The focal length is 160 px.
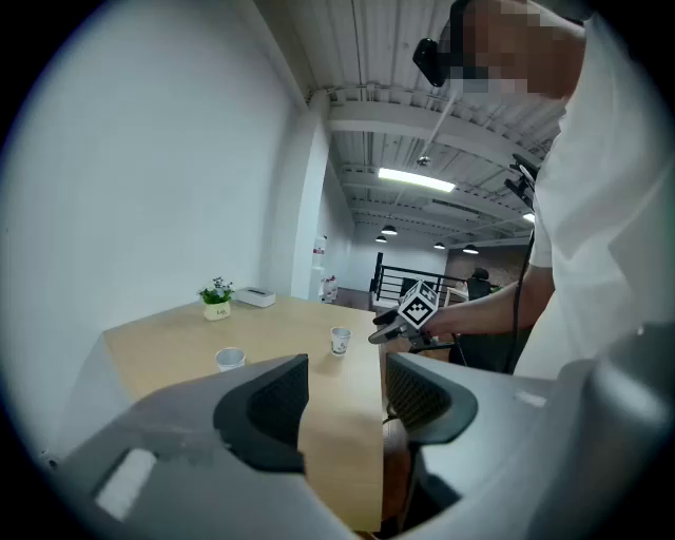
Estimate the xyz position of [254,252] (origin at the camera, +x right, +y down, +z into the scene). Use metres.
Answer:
(-0.674, -0.151, 1.164)

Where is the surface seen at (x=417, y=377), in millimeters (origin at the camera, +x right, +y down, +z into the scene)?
(44, 61, 77)

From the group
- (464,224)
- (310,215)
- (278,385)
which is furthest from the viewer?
(464,224)

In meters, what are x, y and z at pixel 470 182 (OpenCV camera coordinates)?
(2.629, -1.789, 2.424)

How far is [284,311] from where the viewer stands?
0.763 meters

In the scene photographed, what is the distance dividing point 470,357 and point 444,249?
506.6 centimetres

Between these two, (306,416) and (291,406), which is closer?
(291,406)

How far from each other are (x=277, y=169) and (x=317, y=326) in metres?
1.318

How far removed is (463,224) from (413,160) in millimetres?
3074

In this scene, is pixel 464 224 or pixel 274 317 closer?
pixel 274 317

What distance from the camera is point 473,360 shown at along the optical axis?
0.704 meters

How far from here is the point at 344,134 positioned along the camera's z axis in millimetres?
2125

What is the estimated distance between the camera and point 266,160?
1.026 m

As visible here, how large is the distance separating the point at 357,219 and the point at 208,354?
514.3 cm

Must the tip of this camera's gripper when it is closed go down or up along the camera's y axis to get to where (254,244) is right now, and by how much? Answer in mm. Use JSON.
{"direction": "up", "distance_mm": 269}

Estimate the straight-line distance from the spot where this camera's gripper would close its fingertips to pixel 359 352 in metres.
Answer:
0.516

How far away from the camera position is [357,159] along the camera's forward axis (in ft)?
9.036

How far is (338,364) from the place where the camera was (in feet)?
1.552

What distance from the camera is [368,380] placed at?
1.393 feet

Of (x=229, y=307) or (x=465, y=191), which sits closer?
(x=229, y=307)

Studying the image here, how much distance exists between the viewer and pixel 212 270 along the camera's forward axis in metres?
0.810

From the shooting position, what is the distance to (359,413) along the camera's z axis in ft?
0.998

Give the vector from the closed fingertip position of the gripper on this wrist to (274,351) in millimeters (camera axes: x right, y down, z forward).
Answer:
(-220, 207, 354)

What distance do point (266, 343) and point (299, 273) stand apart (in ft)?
3.465

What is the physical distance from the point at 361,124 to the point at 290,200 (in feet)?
4.330

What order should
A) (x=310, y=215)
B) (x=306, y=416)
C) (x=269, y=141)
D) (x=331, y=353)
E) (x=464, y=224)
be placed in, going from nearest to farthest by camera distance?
(x=306, y=416) < (x=331, y=353) < (x=269, y=141) < (x=310, y=215) < (x=464, y=224)

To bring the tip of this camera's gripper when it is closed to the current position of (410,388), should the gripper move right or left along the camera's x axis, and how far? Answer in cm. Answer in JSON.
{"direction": "right", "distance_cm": 3.6}
